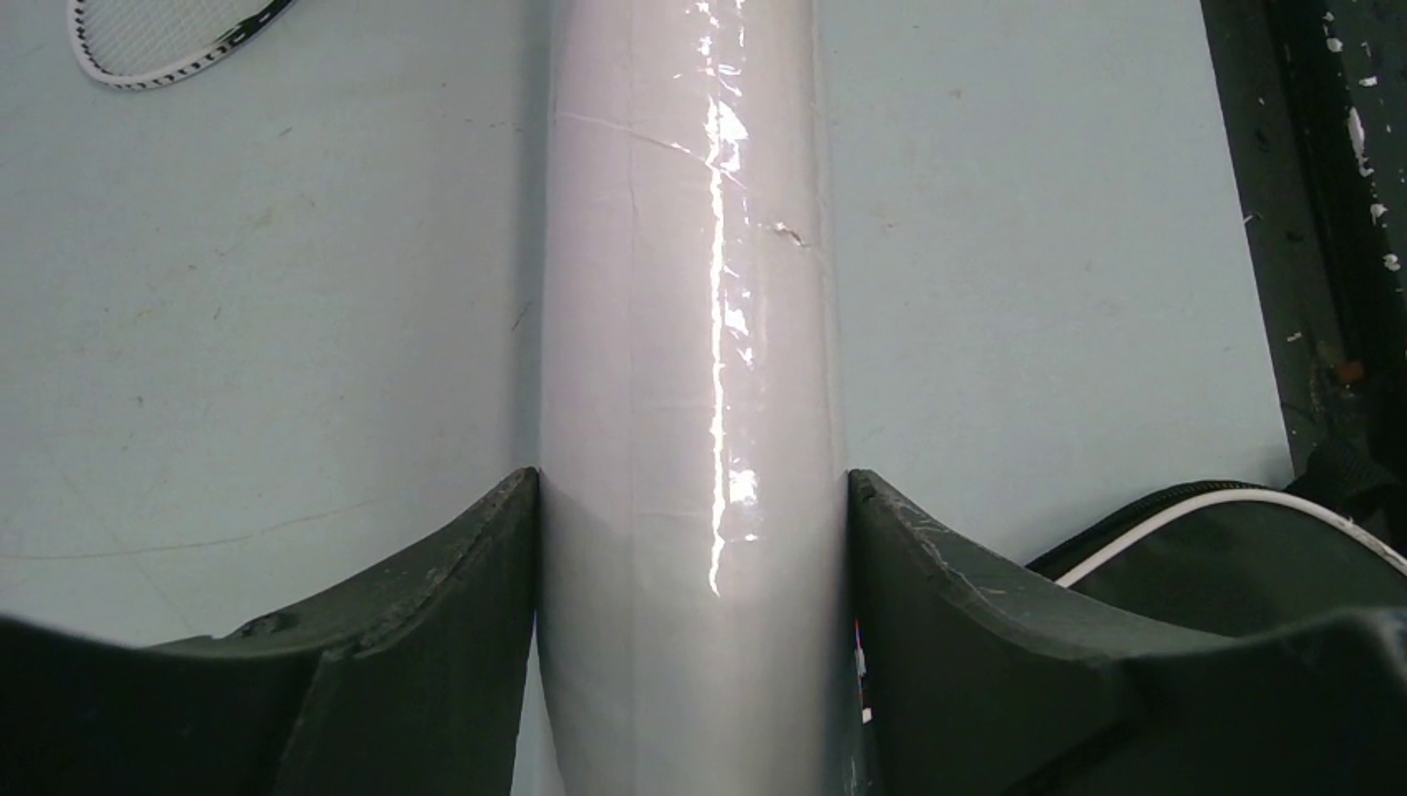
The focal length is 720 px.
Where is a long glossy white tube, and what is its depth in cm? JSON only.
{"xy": [696, 614], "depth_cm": 11.0}
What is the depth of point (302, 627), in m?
0.071
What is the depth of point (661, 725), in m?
0.108
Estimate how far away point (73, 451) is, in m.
0.379
